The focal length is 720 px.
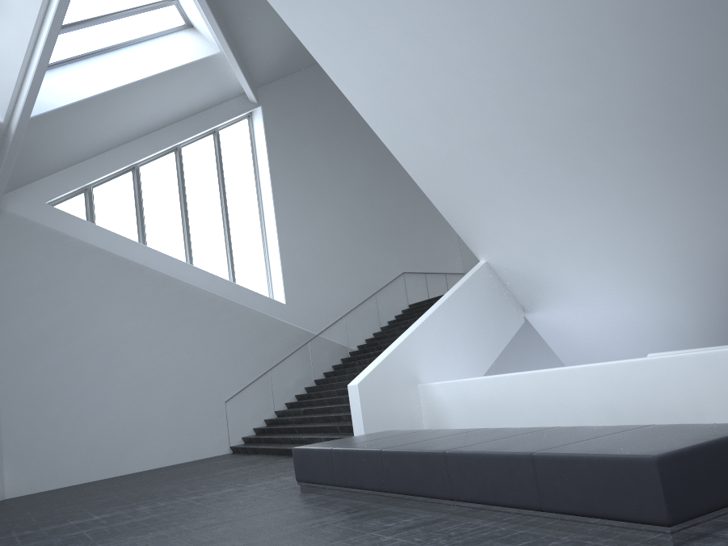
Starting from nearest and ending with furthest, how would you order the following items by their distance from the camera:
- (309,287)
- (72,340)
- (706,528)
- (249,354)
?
(706,528) → (72,340) → (249,354) → (309,287)

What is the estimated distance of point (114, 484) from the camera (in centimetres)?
1401

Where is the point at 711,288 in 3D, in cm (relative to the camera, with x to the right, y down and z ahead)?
(607, 27, 1244)

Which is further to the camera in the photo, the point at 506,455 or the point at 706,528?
the point at 506,455

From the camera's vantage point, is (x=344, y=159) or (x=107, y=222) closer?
(x=107, y=222)

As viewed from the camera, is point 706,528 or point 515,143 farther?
point 515,143

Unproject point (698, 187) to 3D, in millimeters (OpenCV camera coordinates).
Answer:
(4845, -1235, 10313)

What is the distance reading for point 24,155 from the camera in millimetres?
14811

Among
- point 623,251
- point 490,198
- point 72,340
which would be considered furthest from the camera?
point 72,340

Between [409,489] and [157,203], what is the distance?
44.2ft

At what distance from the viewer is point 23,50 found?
12.6m

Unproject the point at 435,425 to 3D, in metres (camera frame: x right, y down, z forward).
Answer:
(1.32, 2.80, 13.17)

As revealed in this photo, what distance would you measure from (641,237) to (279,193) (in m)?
11.2

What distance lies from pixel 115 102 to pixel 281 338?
7.45 meters

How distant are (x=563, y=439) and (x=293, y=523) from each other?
2.83m

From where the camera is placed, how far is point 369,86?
43.2ft

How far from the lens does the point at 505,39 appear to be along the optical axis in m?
9.96

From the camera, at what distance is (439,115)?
12634mm

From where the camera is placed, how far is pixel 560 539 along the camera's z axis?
5.07 metres

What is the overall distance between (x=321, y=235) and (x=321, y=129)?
3.49 metres

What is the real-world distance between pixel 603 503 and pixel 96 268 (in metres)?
13.9

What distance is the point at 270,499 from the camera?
8998 mm

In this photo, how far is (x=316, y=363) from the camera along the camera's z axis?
2040cm
